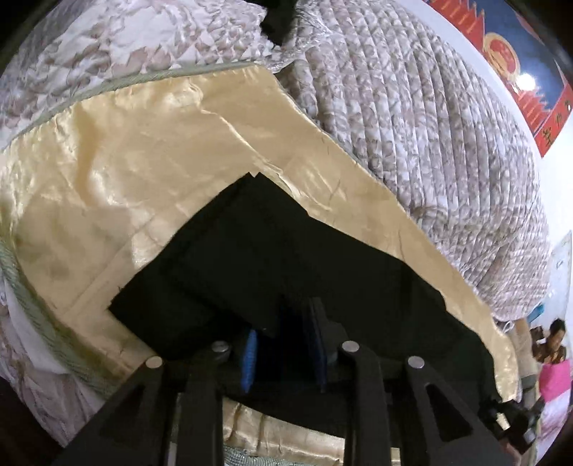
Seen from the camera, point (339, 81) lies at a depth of 362 mm.
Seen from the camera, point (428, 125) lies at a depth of 379 mm.
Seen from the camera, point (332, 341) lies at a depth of 80 mm.
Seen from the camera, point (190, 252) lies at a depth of 114 mm.
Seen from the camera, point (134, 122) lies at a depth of 137 mm.
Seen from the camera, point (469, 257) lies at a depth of 508 mm.
